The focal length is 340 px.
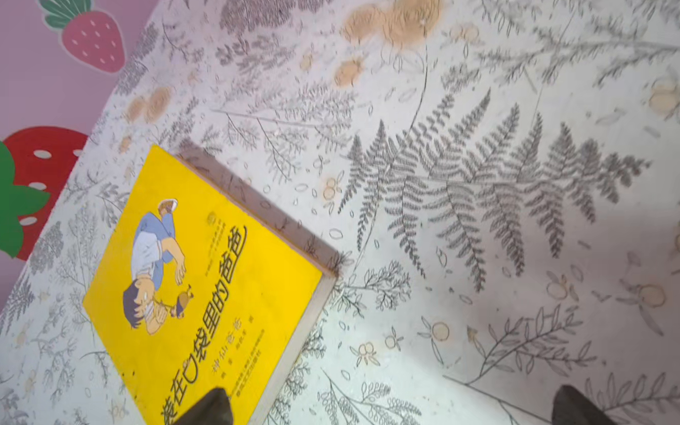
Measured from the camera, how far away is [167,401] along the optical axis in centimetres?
23.3

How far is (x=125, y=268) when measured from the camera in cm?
29.8

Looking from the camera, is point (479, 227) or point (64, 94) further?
point (64, 94)

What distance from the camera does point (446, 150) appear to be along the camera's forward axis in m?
0.183

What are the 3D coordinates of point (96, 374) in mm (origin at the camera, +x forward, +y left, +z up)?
(307, 191, -122)

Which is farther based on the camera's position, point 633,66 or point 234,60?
point 234,60

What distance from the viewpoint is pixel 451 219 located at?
171 mm

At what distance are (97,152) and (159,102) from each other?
0.101 metres

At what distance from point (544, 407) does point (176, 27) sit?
0.462m

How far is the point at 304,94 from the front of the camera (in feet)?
0.858

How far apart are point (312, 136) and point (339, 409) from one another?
16.1 cm

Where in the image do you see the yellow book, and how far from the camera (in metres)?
(201, 275), 0.244 metres

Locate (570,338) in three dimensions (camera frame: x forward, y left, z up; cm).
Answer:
(12.8, -9.6, -4.9)

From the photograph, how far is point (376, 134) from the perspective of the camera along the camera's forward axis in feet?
0.700

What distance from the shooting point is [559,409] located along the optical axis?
0.271 ft

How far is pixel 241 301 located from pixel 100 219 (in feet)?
0.772

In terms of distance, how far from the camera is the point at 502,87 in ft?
0.572

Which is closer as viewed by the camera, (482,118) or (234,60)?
(482,118)
